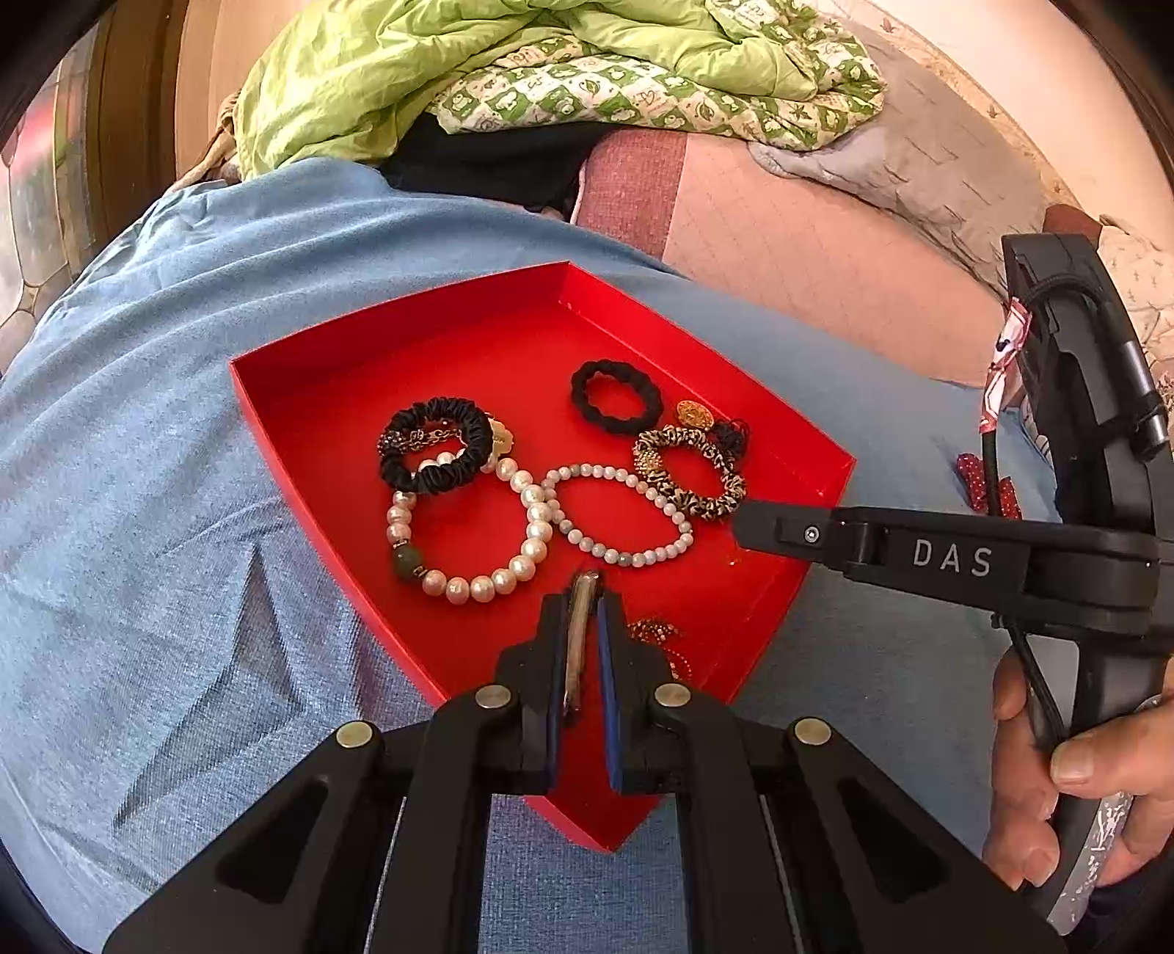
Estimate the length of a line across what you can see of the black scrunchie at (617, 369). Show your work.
Real size ≈ 5.2 cm
Opposite edges: (574, 374), (657, 419)
Apparent size = sqrt((657 - 574)^2 + (419 - 374)^2) = 94 px
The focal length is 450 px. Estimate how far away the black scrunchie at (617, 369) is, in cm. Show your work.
Distance from the camera = focal length * real size / apparent size = 450 * 5.2 / 94 = 24.9 cm
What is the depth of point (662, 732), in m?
0.072
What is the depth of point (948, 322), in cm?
47.9
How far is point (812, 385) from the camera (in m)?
0.349
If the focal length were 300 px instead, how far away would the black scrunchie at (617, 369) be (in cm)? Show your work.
Distance from the camera = focal length * real size / apparent size = 300 * 5.2 / 94 = 16.6 cm
